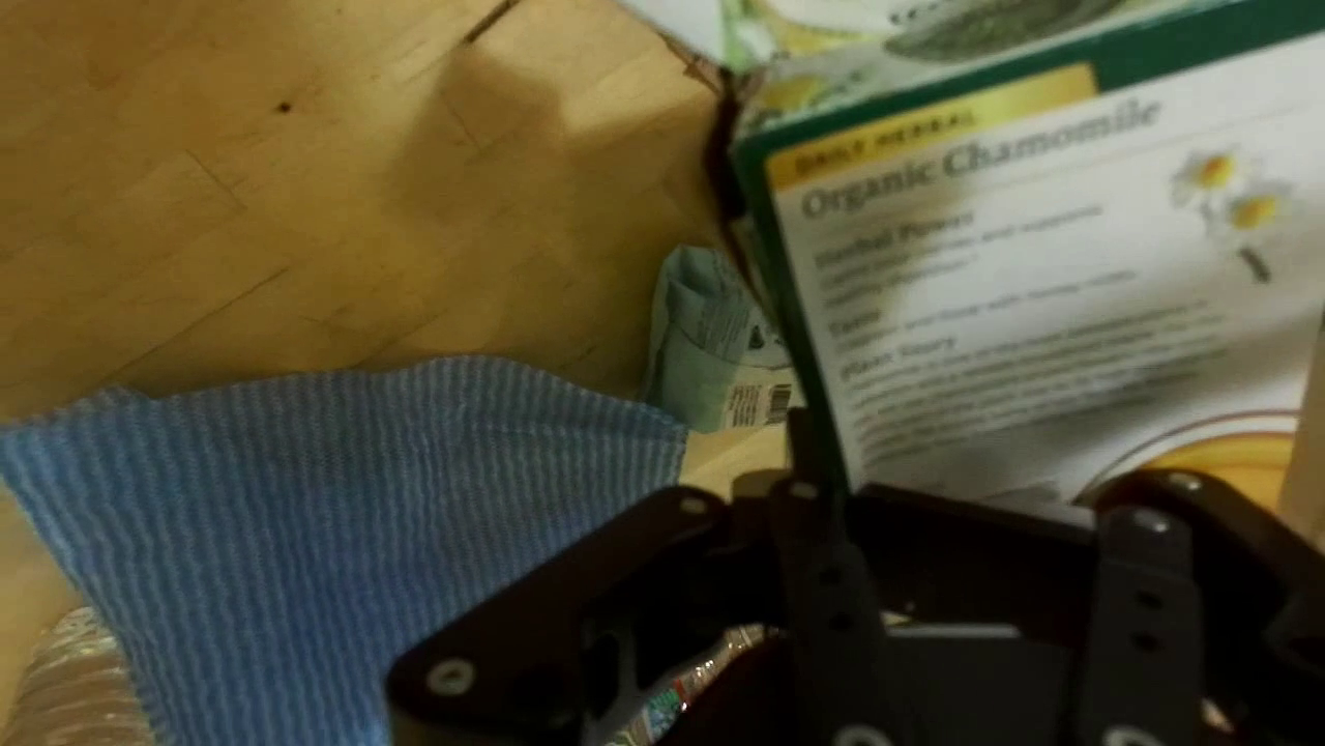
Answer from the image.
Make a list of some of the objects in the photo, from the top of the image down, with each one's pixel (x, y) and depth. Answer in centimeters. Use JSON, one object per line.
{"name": "light green paper package", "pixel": [716, 362], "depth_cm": 29.4}
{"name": "blue striped cloth", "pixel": [259, 556], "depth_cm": 29.1}

